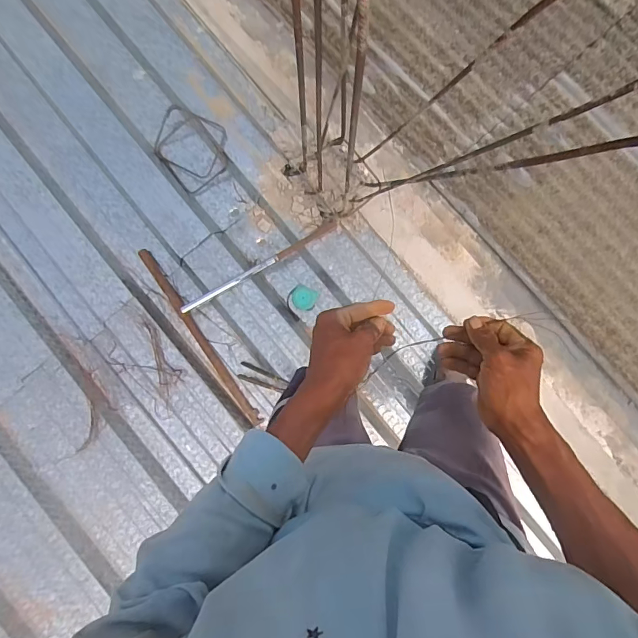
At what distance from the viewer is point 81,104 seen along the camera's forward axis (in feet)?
4.730

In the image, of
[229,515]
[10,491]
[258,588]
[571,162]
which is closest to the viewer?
[258,588]

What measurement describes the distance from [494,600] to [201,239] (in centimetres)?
133.3

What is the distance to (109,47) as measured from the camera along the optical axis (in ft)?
4.892

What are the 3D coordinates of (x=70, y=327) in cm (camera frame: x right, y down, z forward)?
(-83.6, 2.8, 144.4)

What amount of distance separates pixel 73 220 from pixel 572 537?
1.589 metres

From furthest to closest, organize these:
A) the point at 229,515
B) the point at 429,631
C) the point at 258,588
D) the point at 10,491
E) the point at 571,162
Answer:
the point at 571,162 > the point at 10,491 > the point at 229,515 > the point at 258,588 > the point at 429,631

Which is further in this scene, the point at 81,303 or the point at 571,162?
the point at 571,162

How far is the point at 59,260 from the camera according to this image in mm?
1455

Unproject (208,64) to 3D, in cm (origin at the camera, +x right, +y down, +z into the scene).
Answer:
(-38.9, -89.7, 151.4)

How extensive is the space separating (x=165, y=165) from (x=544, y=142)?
5.167 feet

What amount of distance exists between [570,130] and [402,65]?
2.636 feet

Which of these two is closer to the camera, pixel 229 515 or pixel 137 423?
pixel 229 515

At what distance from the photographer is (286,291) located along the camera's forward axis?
4.772 feet

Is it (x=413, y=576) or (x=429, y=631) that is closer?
(x=429, y=631)

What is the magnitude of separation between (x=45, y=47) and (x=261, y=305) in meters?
1.166

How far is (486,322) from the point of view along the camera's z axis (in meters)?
0.482

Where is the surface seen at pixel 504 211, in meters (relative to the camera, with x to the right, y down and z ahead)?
(0.804, -0.464, 1.864)

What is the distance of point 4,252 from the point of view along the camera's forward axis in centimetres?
151.4

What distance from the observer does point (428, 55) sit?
6.490ft

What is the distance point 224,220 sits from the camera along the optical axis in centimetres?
147.3

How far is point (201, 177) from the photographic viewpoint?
4.819ft

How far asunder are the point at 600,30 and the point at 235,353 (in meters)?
2.166
